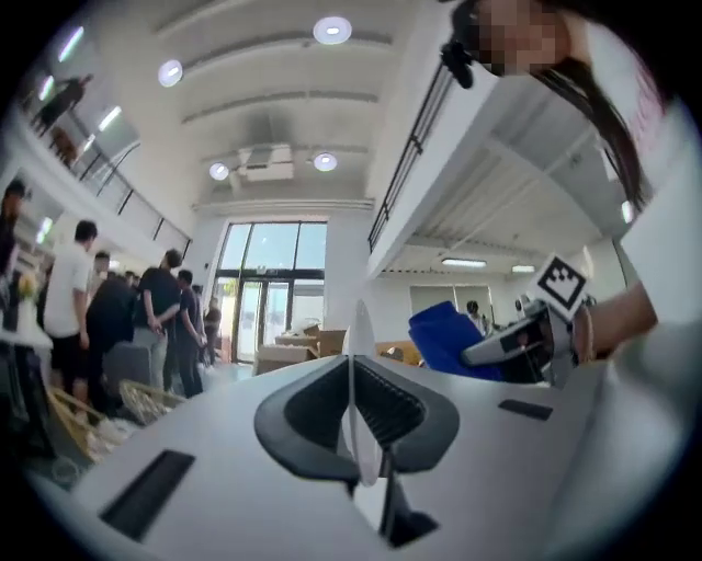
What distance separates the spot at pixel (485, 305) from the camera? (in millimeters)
4781 mm, roughly.
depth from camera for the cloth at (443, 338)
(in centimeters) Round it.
It's 20 cm away.
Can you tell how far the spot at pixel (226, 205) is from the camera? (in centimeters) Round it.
It's about 437 cm away.
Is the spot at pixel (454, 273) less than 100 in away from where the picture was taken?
No
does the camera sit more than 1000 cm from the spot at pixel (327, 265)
No
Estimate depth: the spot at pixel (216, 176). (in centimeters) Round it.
Approximately 344 cm.
